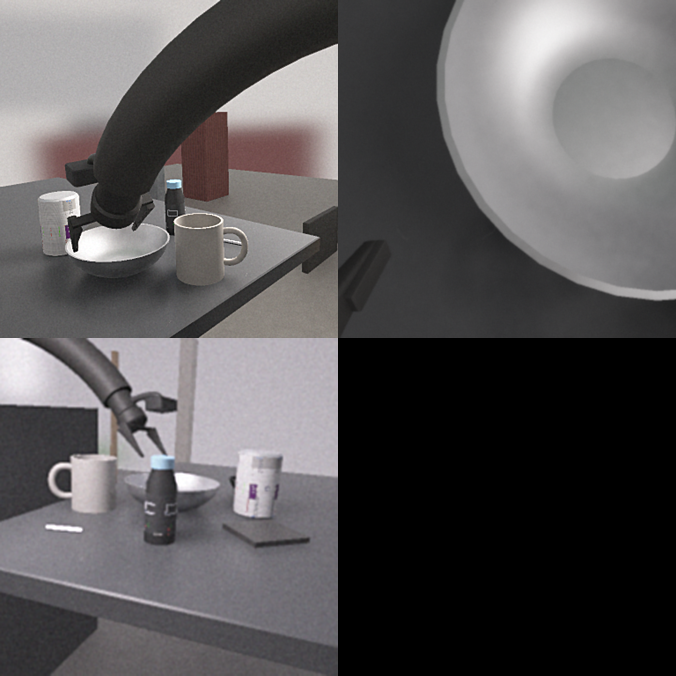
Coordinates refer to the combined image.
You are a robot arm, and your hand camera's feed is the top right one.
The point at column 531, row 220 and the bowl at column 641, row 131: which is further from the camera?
bowl at column 641, row 131
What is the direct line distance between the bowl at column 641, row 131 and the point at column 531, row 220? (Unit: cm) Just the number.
8
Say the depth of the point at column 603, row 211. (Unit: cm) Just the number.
15
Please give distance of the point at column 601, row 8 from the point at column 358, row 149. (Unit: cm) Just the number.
15
